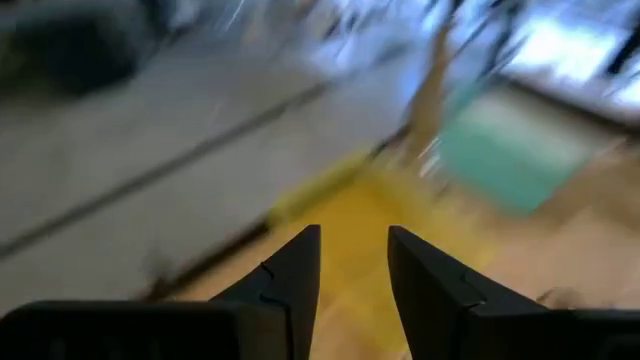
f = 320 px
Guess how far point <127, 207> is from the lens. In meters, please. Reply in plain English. Close to 1.62 m.
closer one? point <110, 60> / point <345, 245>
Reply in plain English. I'd say point <345, 245>.
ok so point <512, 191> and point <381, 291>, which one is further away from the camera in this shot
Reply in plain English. That would be point <512, 191>.
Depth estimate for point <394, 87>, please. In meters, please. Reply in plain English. The depth is 2.18 m.
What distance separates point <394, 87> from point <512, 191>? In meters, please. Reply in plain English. I'd say 1.80 m.
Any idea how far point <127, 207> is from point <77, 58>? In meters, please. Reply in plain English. About 1.34 m.
